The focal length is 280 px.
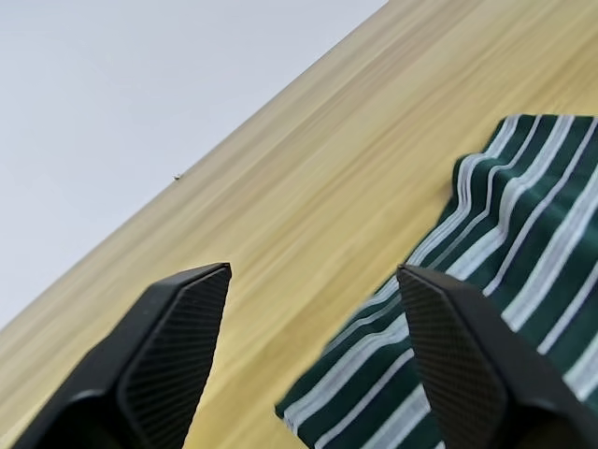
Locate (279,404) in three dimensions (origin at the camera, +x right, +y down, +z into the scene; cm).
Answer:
(-1.6, 10.7, 18.7)

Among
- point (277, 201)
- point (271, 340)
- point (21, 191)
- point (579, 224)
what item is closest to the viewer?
point (579, 224)

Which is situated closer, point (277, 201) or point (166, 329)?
point (166, 329)

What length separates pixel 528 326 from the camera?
0.477 ft

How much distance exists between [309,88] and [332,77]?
5.0cm

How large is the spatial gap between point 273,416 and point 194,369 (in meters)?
0.140

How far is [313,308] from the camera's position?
226mm

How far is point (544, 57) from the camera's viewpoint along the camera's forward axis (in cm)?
28.6

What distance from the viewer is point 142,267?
43.3cm

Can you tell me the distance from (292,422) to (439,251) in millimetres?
149

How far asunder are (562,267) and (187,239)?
1.338 feet

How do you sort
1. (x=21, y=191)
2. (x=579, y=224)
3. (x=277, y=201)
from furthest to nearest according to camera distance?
(x=21, y=191), (x=277, y=201), (x=579, y=224)

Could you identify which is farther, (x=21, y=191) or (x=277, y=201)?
(x=21, y=191)

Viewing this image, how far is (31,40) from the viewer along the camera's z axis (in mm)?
400

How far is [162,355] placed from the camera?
0.059 meters

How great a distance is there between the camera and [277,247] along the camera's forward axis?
0.302 metres

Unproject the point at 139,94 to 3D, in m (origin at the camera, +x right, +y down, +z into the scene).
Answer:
(-0.288, -0.260, 0.498)

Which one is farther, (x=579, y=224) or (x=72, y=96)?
(x=72, y=96)

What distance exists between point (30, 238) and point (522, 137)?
71.2cm

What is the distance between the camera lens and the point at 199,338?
0.076m

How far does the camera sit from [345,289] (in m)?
0.222

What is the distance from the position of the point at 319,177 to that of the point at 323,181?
0.016m

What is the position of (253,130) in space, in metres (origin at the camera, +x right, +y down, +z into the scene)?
(-0.105, -0.235, 0.595)
